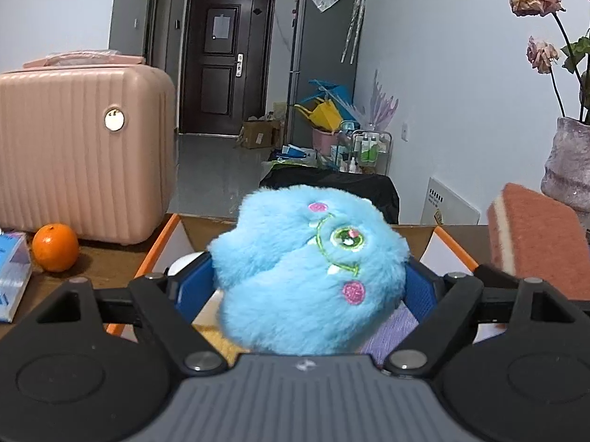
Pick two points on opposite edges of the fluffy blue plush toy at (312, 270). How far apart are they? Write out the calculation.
Physical size ≈ 7.4 cm
Opposite edges: (214, 270), (405, 270)
Size in the image = 405 - 214 = 191 px
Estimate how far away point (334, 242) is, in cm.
13.0
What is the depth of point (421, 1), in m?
1.61
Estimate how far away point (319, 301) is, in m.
0.12
